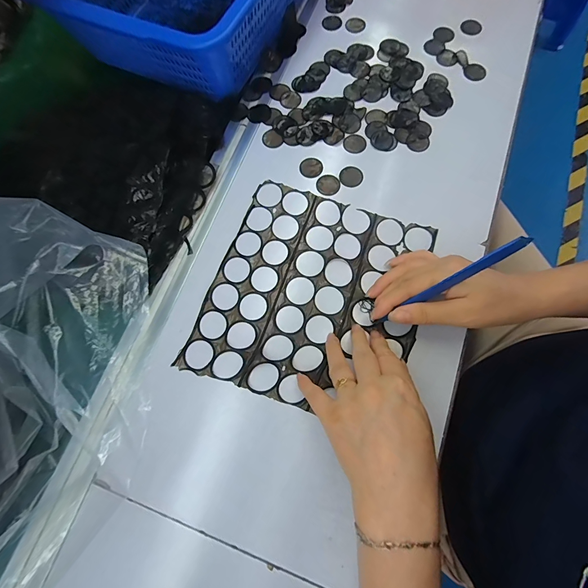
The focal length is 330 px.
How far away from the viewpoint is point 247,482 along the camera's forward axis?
308 millimetres

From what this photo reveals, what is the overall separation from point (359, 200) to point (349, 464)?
0.275 meters

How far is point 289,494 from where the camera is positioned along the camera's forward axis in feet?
0.994

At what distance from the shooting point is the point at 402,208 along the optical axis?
1.238 feet

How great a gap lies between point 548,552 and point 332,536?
16.3 cm

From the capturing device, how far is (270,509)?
300mm

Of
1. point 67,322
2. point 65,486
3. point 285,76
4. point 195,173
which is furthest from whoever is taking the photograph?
point 285,76

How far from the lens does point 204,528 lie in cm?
29.9

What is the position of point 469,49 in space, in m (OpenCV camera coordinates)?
(0.232, -0.323, 0.437)

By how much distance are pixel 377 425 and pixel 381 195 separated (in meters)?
0.257

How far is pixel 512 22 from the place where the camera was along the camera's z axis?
0.448m

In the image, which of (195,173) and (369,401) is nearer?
(369,401)

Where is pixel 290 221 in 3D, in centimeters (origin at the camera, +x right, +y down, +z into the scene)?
(-0.4, -8.4, 38.1)

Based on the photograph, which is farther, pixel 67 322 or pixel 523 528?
pixel 67 322

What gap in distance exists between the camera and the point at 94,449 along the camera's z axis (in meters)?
0.268

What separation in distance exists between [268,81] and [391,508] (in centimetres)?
49.1

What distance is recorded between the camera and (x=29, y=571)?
24.1 cm

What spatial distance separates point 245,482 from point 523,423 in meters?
0.251

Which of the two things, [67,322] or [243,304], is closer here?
[67,322]

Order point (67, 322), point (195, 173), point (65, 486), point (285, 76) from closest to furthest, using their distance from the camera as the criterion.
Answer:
point (67, 322) → point (65, 486) → point (195, 173) → point (285, 76)

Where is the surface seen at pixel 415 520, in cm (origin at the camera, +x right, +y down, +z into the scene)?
(7.9, 14.6, 21.3)

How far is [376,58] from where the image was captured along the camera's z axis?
1.448 feet

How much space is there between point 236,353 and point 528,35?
56.7cm
